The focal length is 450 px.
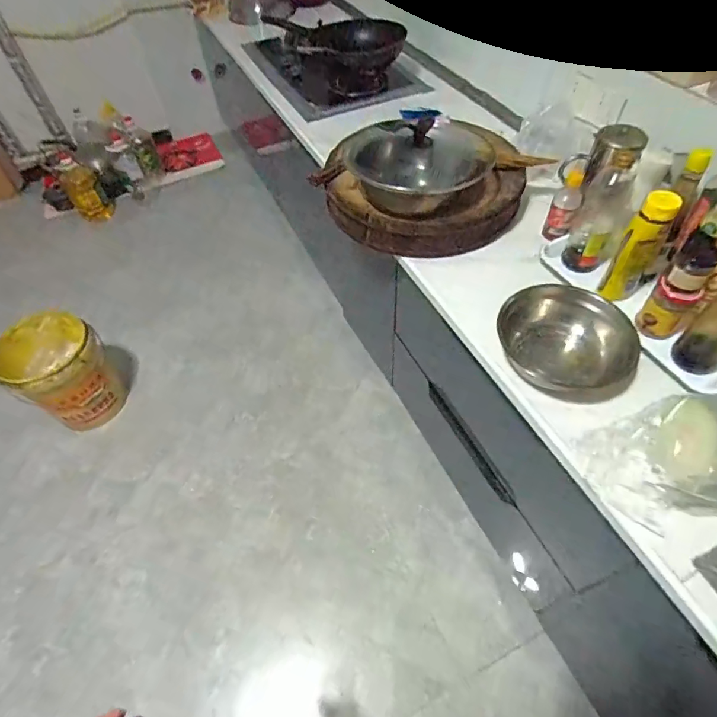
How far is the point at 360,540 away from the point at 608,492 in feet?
2.999

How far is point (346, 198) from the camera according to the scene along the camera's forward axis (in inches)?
40.84

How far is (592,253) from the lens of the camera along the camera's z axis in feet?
3.217

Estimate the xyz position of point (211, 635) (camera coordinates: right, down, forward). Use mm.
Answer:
(-422, 794, 1283)

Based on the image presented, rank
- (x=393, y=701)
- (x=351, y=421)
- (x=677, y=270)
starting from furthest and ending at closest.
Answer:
1. (x=351, y=421)
2. (x=393, y=701)
3. (x=677, y=270)

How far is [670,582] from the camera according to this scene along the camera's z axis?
0.620 metres

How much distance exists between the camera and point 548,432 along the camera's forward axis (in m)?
0.772

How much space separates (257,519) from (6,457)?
3.332 feet

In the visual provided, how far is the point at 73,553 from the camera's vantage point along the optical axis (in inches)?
58.33

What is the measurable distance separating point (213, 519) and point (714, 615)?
135.6 cm

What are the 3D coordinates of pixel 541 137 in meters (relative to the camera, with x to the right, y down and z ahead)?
(0.484, -0.586, 1.186)

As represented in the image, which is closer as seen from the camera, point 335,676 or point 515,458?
point 335,676

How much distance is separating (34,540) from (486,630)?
148.8 centimetres

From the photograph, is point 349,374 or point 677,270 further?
point 349,374

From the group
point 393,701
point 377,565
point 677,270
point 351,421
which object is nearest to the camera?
point 677,270

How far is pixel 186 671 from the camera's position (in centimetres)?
124.0

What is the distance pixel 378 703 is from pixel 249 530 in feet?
2.017

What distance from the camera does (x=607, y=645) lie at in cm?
113.8

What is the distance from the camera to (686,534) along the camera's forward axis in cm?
64.8

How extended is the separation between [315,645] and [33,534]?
1.038 m

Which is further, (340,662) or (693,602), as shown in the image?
(340,662)

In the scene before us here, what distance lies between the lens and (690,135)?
999mm

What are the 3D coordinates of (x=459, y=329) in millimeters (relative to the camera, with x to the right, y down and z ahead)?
(207, -60, 919)
